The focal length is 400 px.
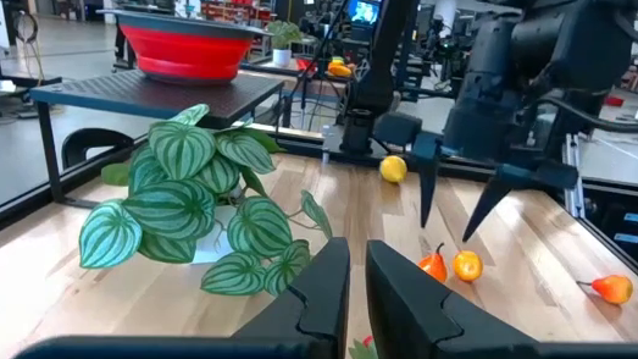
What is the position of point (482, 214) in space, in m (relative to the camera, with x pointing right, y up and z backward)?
(0.161, -0.034, -0.387)

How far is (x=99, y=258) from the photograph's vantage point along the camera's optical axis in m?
0.338

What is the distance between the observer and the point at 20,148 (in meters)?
3.052

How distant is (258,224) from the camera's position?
36.3 cm

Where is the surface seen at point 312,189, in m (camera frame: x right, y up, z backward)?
(-0.010, -0.018, -0.658)

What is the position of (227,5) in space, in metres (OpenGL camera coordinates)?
(-0.810, 1.538, -3.543)

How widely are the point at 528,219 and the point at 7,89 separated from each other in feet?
14.211

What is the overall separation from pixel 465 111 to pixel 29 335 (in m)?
0.395

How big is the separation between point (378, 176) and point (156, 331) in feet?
1.706

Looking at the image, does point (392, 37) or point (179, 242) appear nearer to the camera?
point (179, 242)

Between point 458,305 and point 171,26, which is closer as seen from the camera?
point 458,305

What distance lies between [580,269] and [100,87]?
26.06 inches

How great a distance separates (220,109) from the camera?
47.3cm

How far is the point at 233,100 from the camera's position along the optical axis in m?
0.527

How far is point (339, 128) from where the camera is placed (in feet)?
2.959

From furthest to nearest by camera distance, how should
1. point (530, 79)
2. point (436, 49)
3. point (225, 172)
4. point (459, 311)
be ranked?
point (436, 49)
point (225, 172)
point (530, 79)
point (459, 311)

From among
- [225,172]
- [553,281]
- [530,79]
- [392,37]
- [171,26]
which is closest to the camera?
[530,79]

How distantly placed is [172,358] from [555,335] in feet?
1.420

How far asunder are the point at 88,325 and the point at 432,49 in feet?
9.001

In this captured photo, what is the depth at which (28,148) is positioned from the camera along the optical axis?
3.075 metres

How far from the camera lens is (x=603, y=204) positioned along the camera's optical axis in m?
0.796

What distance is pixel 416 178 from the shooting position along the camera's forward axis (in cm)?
77.8

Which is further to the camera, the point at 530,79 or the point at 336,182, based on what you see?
the point at 336,182
